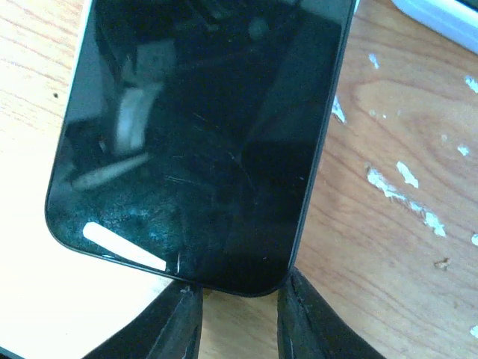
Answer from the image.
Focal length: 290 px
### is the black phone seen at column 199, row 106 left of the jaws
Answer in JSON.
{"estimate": true}

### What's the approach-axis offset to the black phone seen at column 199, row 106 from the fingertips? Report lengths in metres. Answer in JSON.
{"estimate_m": 0.014}

